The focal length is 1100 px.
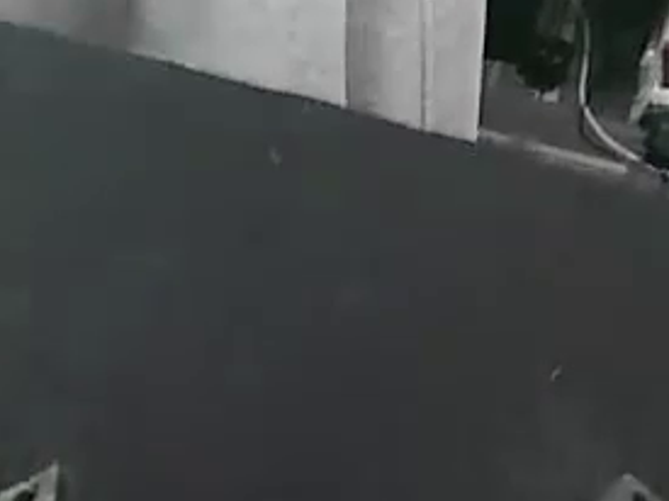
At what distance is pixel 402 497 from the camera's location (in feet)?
1.006

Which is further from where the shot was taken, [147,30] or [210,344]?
[147,30]

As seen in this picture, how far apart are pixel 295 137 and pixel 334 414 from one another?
0.119 meters

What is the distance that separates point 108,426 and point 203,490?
0.034 meters

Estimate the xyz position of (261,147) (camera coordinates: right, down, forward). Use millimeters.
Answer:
(-26, -37, 394)

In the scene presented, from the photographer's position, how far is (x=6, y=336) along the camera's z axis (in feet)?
1.059

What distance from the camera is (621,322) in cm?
36.1

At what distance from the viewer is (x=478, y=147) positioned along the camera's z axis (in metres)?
0.409

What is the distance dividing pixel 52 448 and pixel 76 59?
0.172 metres

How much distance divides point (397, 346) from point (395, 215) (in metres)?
0.056

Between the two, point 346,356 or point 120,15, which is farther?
point 120,15

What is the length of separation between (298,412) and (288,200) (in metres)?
0.086

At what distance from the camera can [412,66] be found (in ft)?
1.697

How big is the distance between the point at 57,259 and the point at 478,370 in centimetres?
13.6

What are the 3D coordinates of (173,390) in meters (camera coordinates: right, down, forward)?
(-0.047, 0.041, 0.320)

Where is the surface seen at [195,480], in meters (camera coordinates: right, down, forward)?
(-0.038, 0.064, 0.300)

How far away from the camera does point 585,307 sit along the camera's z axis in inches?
14.28

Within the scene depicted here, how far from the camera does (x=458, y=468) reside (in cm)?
31.6

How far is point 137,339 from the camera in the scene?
33.0 cm

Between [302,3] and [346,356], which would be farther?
[302,3]

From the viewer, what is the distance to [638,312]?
0.364m
